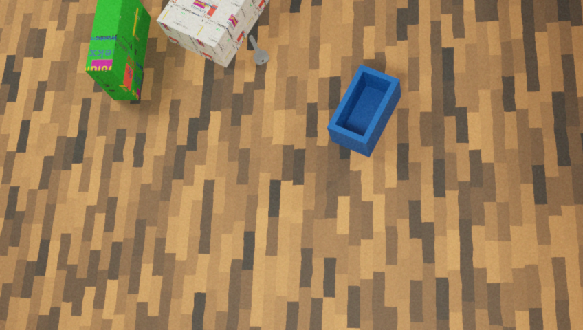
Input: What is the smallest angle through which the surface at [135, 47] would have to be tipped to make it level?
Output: approximately 90 degrees
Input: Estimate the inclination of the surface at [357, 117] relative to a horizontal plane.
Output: approximately 0 degrees
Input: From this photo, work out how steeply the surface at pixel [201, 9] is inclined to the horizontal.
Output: approximately 0 degrees
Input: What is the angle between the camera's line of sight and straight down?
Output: approximately 22 degrees
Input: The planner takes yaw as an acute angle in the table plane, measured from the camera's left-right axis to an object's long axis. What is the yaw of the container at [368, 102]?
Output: approximately 62 degrees
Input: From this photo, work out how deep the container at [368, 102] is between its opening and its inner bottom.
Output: approximately 46 mm
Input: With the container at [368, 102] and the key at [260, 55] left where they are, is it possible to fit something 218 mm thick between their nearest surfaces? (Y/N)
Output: N
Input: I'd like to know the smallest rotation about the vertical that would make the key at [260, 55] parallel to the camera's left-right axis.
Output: approximately 67 degrees
